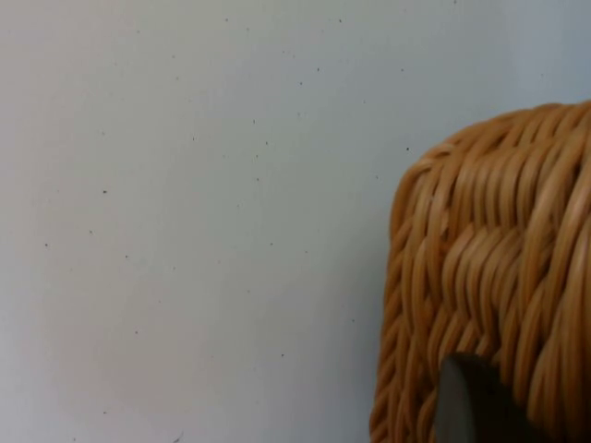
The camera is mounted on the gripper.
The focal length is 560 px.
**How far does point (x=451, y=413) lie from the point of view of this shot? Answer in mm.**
I'd estimate 104 mm.

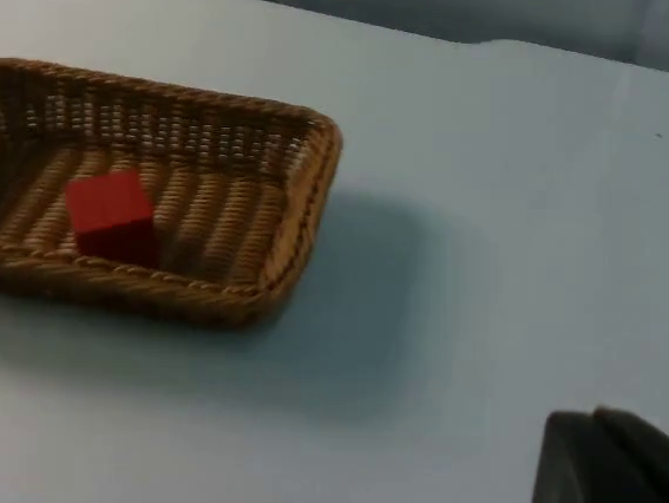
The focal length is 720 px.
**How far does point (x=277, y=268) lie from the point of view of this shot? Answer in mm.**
I'd estimate 462 mm.

